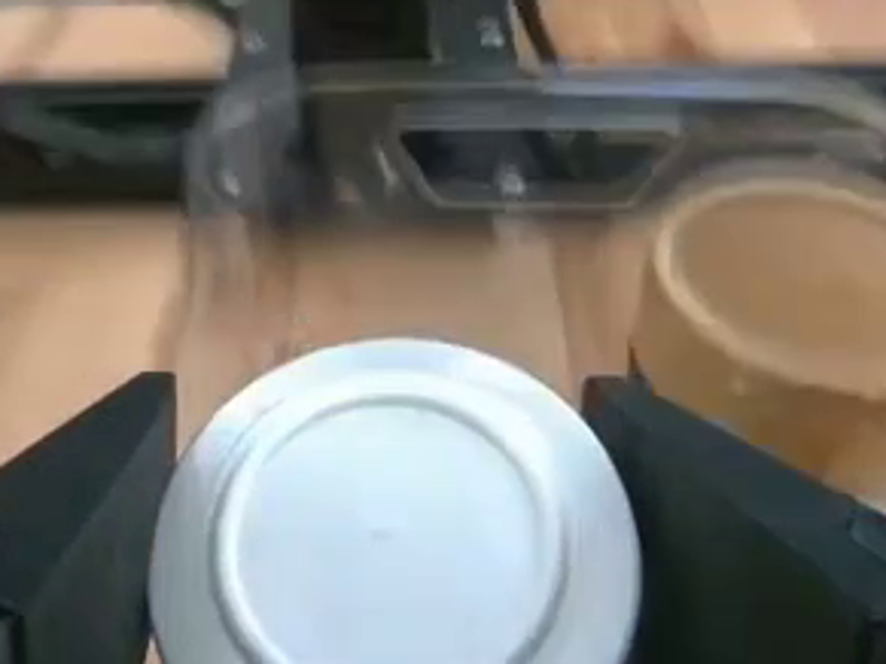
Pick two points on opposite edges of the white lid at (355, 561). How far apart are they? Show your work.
True span ~ 4.3 cm
Edge pixels: (153, 561), (637, 561)
Span in pixels = 637 - 153 = 484 px
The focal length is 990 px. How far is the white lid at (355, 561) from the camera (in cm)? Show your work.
Distance from the camera = focal length * true span / span in pixels = 990 * 4.3 / 484 = 8.8 cm
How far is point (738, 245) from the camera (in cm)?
19.0
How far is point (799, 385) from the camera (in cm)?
16.5
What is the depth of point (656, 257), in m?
0.185
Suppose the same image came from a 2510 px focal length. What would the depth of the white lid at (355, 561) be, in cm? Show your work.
Distance from the camera = focal length * true span / span in pixels = 2510 * 4.3 / 484 = 22.3 cm
